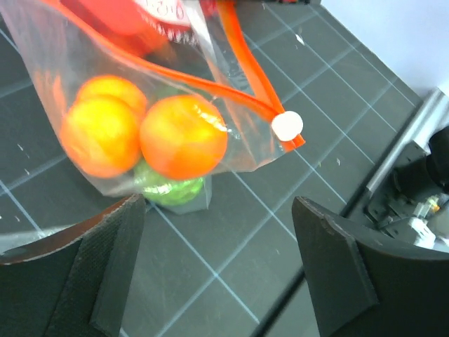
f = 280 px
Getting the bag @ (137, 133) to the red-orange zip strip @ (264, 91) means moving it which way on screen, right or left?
right
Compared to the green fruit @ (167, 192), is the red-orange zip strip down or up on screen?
up
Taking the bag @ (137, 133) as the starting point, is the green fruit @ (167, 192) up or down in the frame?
down
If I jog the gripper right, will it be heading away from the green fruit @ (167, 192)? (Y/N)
Y.
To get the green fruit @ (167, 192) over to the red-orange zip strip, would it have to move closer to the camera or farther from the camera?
closer
